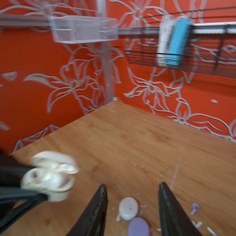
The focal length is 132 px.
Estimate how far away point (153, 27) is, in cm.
58.7
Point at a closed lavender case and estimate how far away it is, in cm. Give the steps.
Location: (138, 227)
Edge pixels: (128, 226), (149, 226)
Apparent span = 149 - 128 = 21 px
Physical span: about 4.7 cm
Distance = focal length * physical span / apparent span = 132 * 4.7 / 21 = 29.5 cm
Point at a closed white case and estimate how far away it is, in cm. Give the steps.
Location: (128, 208)
Edge pixels: (118, 208), (139, 209)
Apparent span = sqrt((139 - 118)^2 + (209 - 208)^2) = 21 px
Physical span: about 5.0 cm
Distance = focal length * physical span / apparent span = 132 * 5.0 / 21 = 31.4 cm
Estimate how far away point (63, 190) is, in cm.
15.1
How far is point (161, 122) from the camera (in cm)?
67.2
